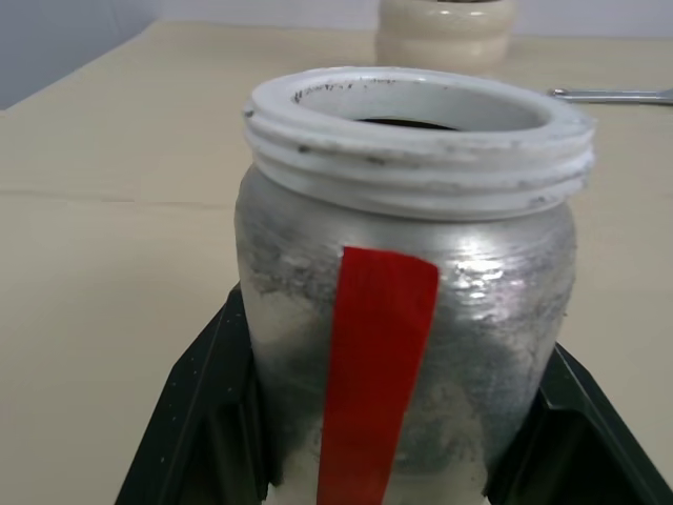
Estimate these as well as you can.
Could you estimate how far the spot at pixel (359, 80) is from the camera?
The range from the camera to the spot at pixel (359, 80) is 0.072 m.
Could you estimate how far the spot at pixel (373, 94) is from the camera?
The range from the camera to the spot at pixel (373, 94) is 0.073 m.
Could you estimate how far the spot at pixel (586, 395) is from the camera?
The range from the camera to the spot at pixel (586, 395) is 0.061 m.
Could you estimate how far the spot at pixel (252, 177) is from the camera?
The range from the camera to the spot at pixel (252, 177) is 0.061 m.
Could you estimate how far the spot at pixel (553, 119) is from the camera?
The range from the camera to the spot at pixel (553, 119) is 0.061 m.
